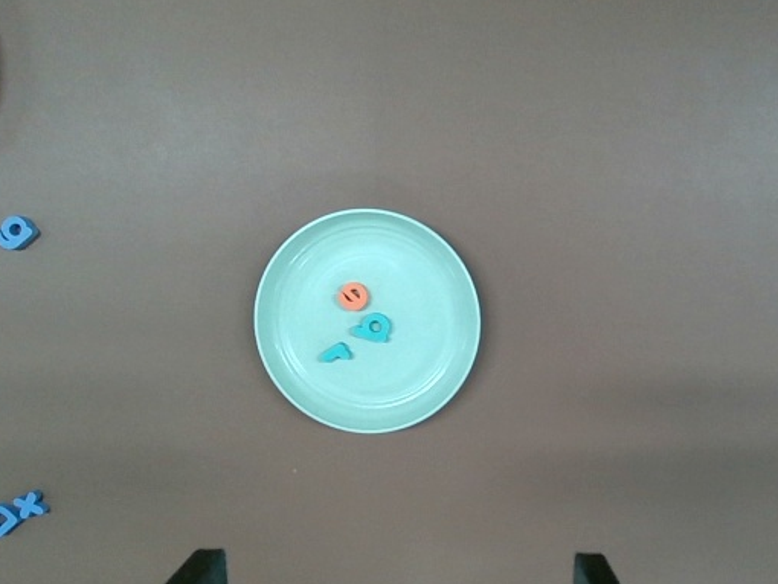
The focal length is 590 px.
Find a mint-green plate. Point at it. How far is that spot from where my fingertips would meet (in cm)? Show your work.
Where the fingertips would meet: pixel (405, 566), depth: about 16.4 cm
Mint-green plate: pixel (395, 383), depth: about 54.6 cm
Ahead = object depth - fingertip depth = 54.6 - 16.4 = 38.2 cm
Right of the fingertips: about -3.4 cm
Down from the fingertips: about -3.0 cm
Total distance = sqrt(ahead^2 + right^2 + down^2) = sqrt(38.2^2 + (-3.4)^2 + (-3.0)^2) = 38.5 cm
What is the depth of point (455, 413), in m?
0.558
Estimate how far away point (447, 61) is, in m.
0.501
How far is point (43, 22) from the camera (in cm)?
50.2
